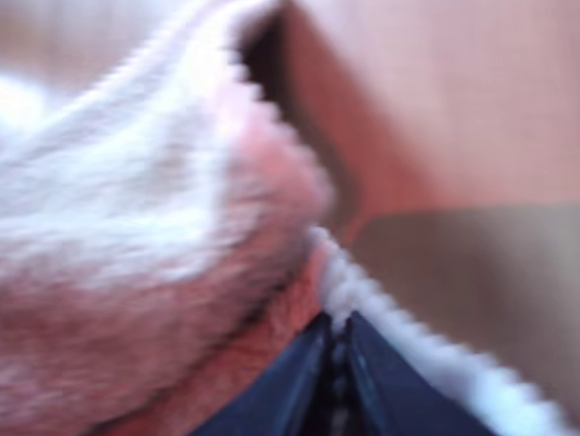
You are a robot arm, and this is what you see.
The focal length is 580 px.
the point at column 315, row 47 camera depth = 170 mm
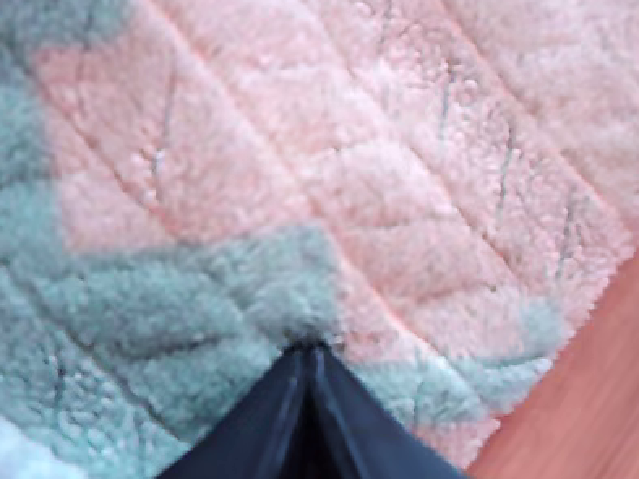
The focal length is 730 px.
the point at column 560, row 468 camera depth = 158 mm
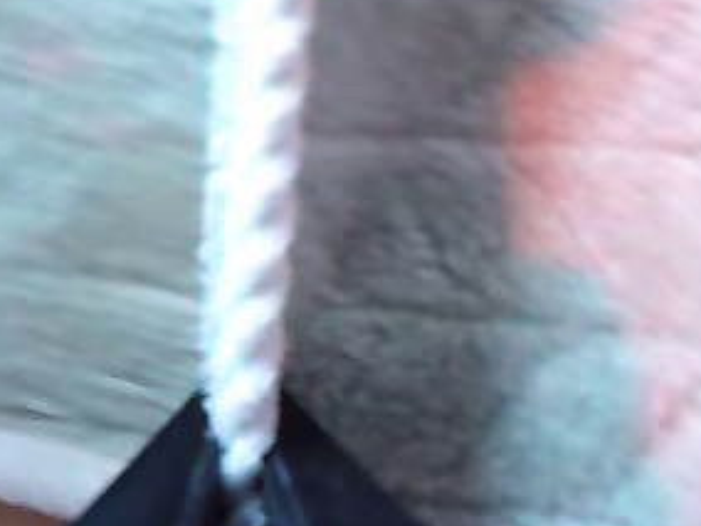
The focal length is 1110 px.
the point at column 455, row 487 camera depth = 152 mm
